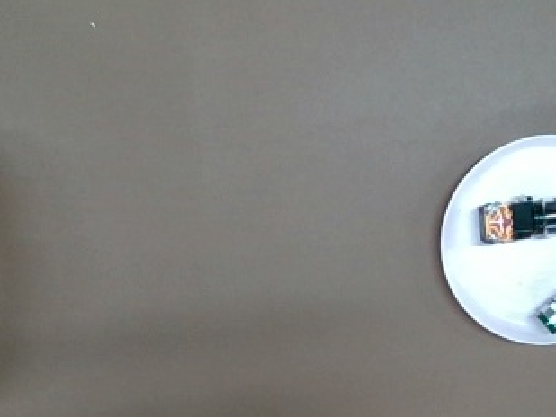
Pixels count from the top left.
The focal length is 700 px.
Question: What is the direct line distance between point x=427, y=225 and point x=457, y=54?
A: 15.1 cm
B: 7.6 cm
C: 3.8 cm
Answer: A

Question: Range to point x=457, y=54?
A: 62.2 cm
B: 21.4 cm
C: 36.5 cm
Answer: A

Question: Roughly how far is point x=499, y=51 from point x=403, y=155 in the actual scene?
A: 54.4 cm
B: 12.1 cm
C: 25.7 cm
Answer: B

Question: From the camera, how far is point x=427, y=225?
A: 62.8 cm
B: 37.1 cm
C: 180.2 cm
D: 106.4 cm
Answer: A

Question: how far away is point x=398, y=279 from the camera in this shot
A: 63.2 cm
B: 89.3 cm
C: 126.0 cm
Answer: A

